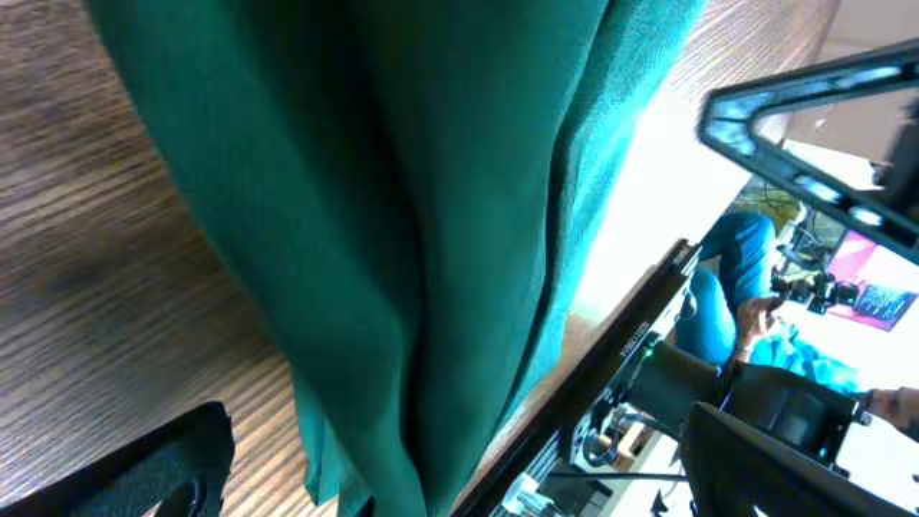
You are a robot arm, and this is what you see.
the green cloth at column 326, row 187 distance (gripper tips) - 0.057 meters.
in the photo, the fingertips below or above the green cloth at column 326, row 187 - Below.
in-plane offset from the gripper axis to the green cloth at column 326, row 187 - Left by 0.028 meters, up by 0.042 meters.
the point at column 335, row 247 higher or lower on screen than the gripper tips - Higher.
